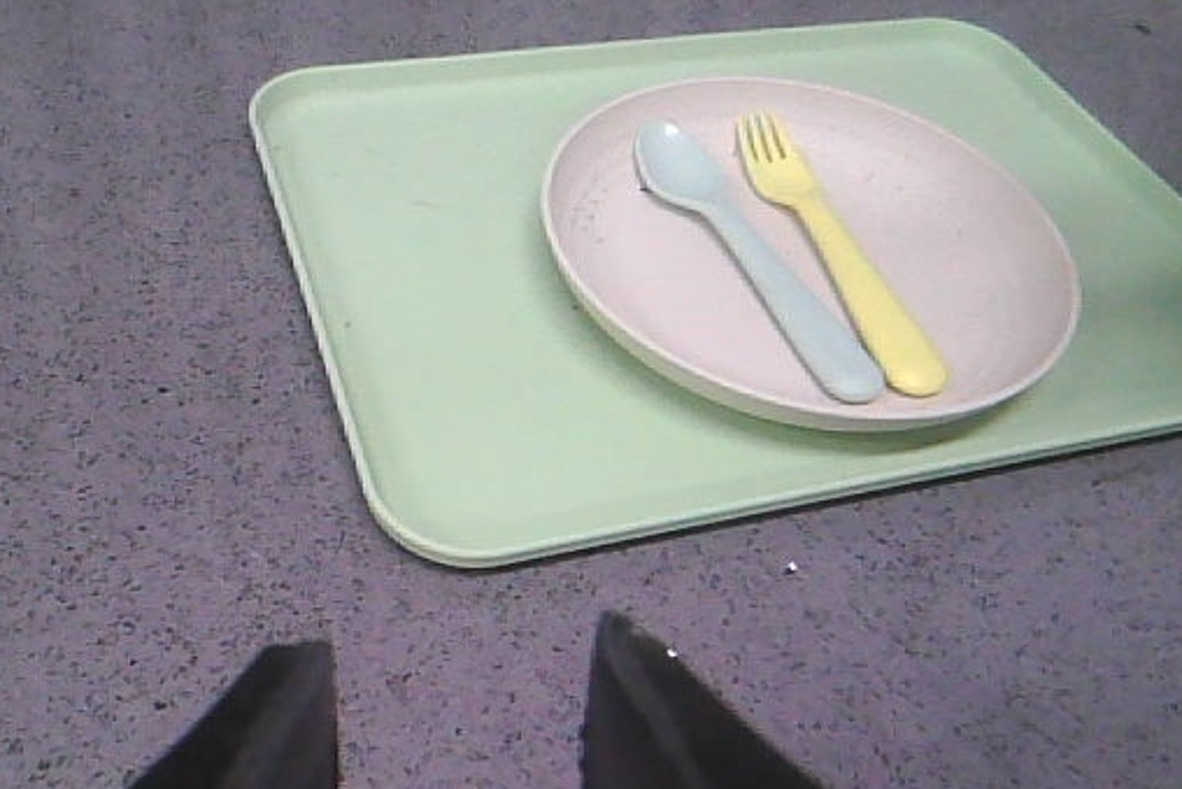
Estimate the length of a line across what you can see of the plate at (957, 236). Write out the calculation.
Real size ~ 19.5 cm
Edge pixels: (542, 188), (1075, 322)
Size in the image = sqrt((1075 - 542)**2 + (322 - 188)**2) = 550 px
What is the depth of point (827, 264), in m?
0.447
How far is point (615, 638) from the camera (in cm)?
11.5
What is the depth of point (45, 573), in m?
0.336
